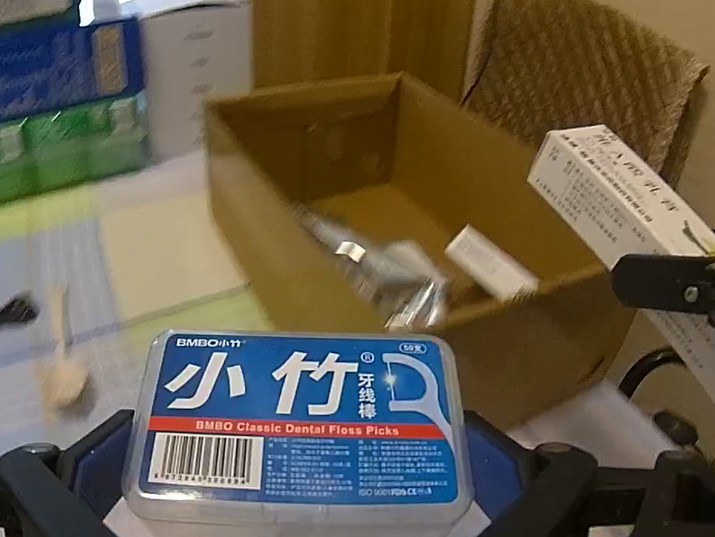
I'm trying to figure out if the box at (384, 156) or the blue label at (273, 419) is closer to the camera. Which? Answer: The blue label.
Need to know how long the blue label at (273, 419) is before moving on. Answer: Around 3 in.
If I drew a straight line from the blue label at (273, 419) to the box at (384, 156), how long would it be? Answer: Around 20 in.
